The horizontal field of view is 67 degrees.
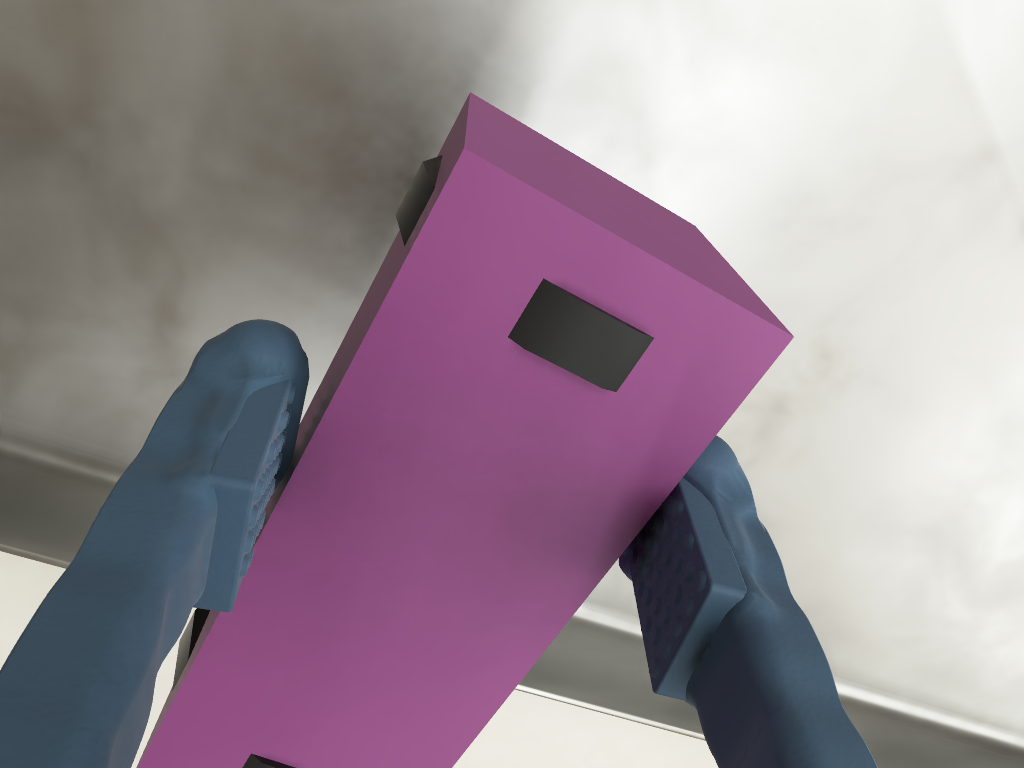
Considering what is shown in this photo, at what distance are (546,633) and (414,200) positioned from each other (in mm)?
78

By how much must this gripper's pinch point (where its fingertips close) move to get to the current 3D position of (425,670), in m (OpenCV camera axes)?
(-0.009, 0.040, 0.004)

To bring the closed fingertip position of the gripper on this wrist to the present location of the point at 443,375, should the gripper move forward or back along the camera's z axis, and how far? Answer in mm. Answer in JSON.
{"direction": "back", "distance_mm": 23}

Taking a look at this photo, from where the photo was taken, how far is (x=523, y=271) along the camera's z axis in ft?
0.34

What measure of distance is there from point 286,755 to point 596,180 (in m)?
0.12

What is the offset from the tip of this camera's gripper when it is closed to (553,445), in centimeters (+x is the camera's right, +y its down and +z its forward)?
(1.3, -0.3, -1.7)

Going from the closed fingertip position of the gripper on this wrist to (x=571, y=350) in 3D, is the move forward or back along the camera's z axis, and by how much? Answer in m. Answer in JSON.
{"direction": "back", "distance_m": 0.026}

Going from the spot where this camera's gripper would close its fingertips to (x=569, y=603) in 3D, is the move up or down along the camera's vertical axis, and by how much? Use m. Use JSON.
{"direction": "down", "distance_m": 0.026}

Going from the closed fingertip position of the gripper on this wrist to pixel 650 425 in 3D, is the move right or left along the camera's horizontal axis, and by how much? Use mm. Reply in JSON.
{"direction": "right", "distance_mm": 28}

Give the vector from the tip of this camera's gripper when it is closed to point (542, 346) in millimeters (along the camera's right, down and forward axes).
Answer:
(11, -18, -26)

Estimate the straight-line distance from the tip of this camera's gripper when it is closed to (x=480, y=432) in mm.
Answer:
19

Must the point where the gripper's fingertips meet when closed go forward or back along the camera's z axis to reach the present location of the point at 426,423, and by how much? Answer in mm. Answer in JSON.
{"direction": "back", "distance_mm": 19}

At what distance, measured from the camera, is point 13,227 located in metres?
0.27

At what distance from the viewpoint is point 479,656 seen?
0.454 feet

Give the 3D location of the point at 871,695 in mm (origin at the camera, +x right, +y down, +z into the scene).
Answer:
(181, 157, 387)

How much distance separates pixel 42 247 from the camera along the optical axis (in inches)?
10.65

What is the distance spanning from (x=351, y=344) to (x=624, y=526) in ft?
0.18

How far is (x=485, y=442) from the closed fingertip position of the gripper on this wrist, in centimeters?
1.8

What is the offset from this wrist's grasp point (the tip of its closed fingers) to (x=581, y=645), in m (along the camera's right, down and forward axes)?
(0.038, 0.104, 0.206)

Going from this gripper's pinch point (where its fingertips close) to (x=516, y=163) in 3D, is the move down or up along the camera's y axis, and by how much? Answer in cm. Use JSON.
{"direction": "up", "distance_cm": 4.3}
